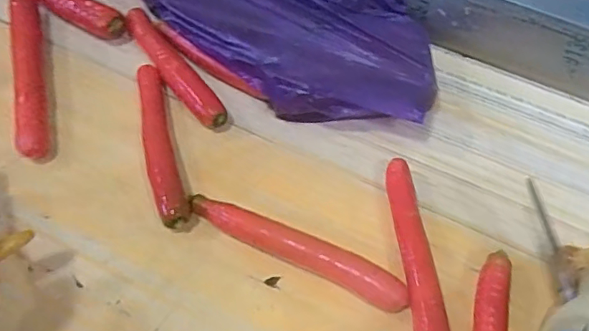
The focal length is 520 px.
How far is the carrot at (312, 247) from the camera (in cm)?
55.5
